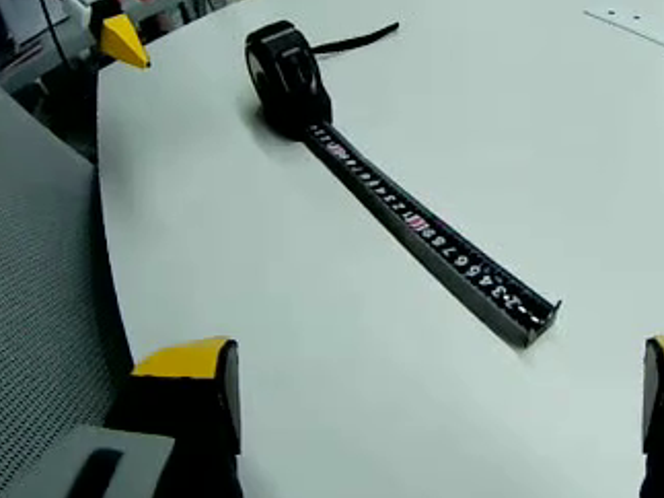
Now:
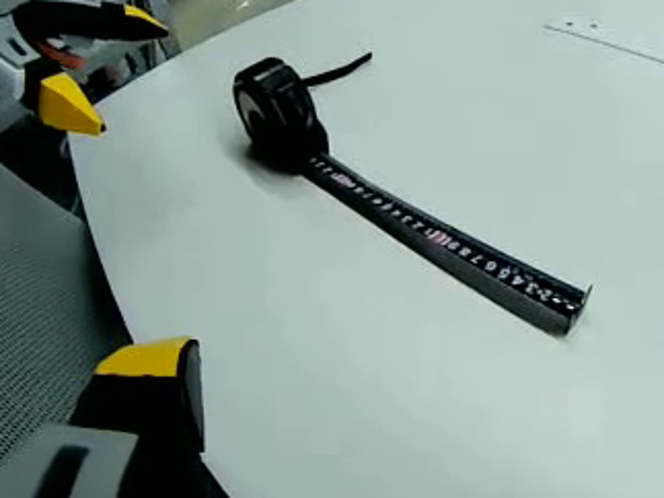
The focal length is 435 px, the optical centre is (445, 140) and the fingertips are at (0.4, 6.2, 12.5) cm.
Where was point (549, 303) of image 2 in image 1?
[513, 312]
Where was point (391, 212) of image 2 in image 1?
[376, 190]
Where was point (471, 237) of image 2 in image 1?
[448, 226]
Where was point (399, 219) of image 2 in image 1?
[383, 197]
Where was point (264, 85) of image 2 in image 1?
[270, 48]
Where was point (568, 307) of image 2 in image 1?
[532, 319]
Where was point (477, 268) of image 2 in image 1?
[447, 262]
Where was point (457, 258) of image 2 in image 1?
[429, 247]
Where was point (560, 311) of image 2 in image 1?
[522, 323]
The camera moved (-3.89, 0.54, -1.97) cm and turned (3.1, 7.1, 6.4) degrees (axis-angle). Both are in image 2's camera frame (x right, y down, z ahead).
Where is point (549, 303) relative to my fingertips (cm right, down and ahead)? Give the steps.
Same point in image 1: (513, 312)
Lens distortion: large, but it has little effect on this depth
Corrected for the turn = (513, 312) rotated by (-3.1, -7.1, -6.4) degrees = (480, 331)
Parallax in x = 480 − 549 = -69 px
Pixels from centre = 480 − 445 = 35 px
Depth = (focal length × move right − pixels from centre × move ahead) / parallax = (435 × (-3.89) − 35 × (-1.97)) / (-69) = (-1692.15 − (-68.95)) / (-69) = -1623.2 / (-69) = 23.5 cm
Right of the camera ≈ 6.1 cm
Down from the camera ≈ 9.4 cm
Offset = (right, down, depth) − fingertips = (6.1, 9.4, 23.5) − (0.4, 6.2, 12.5) = (5.7, 3.2, 11.0) cm
Between the fingers? no
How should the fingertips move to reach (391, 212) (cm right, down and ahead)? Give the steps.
Same point in image 1: (376, 190)
Lens distortion: small
Corrected for the turn = (376, 190) rotated by (-3.1, -7.1, -6.4) degrees = (326, 226)
Parallax in x = 326 − 391 = -65 px
Pixels from centre = 326 − 445 = -119 px
Depth = (focal length × move right − pixels from centre × move ahead) / parallax = (435 × (-3.89) − (-119) × (-1.97)) / (-65) = (-1692.15 − 234.43) / (-65) = -1926.58 / (-65) = 29.6 cm
Right of the camera = (x − centre x) × depth / focal length = (391 − 445) × 29.6 / 435 = -3.7 cm
Down from the camera = (y − centre y) × depth / focal length = (212 − 140) × 29.6 / 435 = 4.9 cm
Offset = (right, down, depth) − fingertips = (-3.7, 4.9, 29.6) − (0.4, 6.2, 12.5) = (-4.1, -1.3, 17.1) cm
Between the fingers? no
